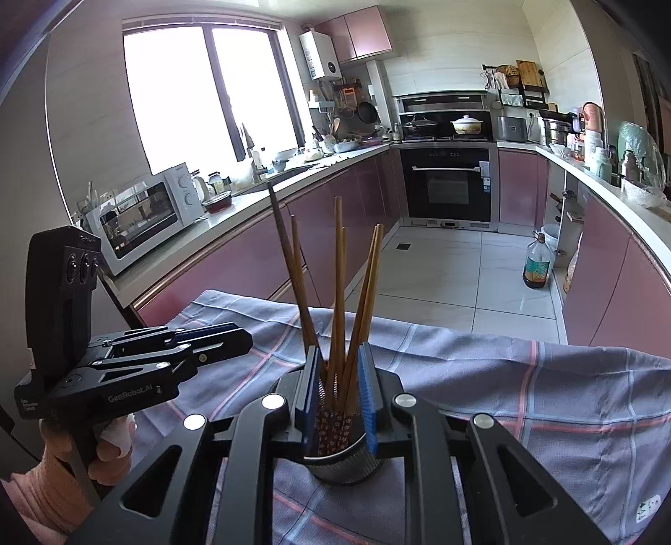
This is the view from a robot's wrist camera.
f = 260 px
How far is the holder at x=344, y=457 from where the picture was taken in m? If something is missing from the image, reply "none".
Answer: 0.14 m from the camera.
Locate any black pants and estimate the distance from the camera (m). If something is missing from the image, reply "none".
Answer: none
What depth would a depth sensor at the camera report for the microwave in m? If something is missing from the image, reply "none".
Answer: Depth: 0.71 m.
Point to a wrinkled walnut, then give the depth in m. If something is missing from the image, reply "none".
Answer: none
